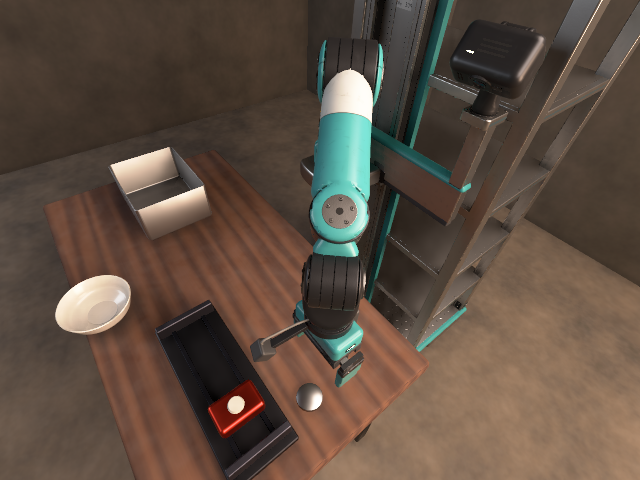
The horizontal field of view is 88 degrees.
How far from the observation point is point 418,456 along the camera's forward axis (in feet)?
4.112

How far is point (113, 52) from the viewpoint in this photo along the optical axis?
2283 millimetres

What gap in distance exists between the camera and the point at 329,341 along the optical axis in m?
0.442

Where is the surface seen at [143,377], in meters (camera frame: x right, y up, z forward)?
(-0.377, -0.294, 0.711)

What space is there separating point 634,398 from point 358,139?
6.044 feet

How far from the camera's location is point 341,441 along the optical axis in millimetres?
645

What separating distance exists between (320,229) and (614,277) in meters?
2.273

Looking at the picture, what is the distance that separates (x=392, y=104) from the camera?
2.868 ft

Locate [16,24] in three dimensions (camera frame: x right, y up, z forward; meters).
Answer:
(-1.756, 1.247, 1.925)

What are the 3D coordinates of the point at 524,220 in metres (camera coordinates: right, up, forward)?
(1.353, 0.129, 2.201)

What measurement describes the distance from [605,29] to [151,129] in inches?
116.52

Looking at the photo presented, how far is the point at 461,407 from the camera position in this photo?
1380 mm

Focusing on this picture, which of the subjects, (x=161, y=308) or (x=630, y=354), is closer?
(x=161, y=308)

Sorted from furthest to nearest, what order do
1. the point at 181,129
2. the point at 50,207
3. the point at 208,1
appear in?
the point at 181,129
the point at 208,1
the point at 50,207

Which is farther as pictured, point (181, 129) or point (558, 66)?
point (181, 129)

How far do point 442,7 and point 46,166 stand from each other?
2.796 meters

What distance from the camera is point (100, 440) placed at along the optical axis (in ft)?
4.087

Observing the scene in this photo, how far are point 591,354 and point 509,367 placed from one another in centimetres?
42.6

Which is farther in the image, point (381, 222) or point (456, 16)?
point (456, 16)

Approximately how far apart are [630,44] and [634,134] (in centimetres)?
120.0

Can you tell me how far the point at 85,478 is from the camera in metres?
1.166

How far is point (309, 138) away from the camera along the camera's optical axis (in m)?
2.803

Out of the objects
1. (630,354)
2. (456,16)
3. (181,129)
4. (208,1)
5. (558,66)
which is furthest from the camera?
(181,129)
